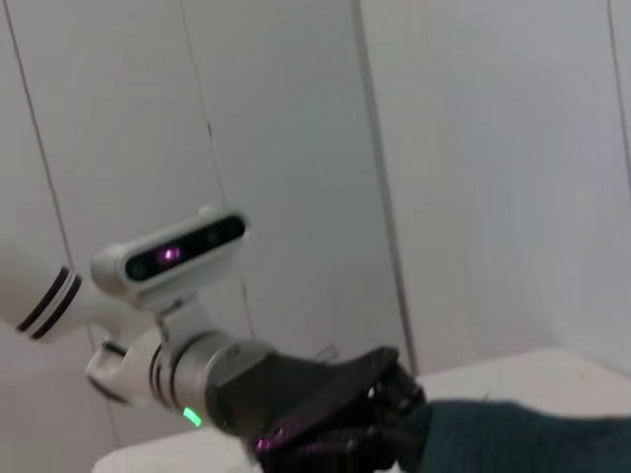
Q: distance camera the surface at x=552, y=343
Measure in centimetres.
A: The depth is 70.1 centimetres.
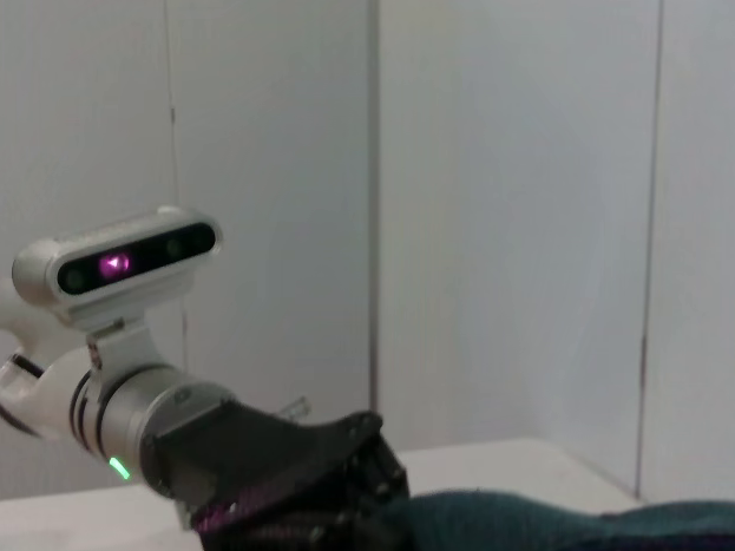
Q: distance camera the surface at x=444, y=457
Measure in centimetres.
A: The depth is 73.6 centimetres.
